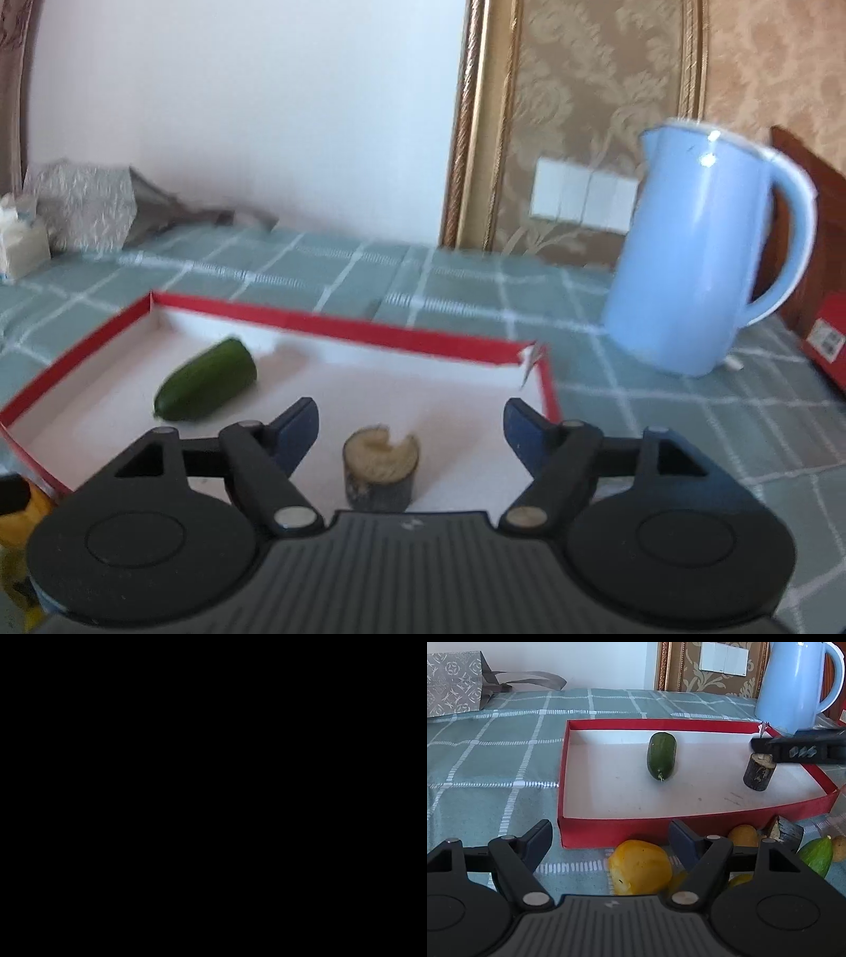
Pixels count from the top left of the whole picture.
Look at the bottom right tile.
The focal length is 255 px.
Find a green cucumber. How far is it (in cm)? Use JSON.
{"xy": [662, 754], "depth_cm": 26.7}
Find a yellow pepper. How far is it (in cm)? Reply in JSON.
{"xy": [639, 867], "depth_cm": 15.2}
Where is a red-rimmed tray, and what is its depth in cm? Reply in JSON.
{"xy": [695, 820], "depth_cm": 18.1}
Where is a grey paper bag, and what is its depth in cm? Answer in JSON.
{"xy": [427, 682], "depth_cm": 38.7}
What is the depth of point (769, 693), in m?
0.470
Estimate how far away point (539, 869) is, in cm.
17.3
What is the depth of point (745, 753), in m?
0.342
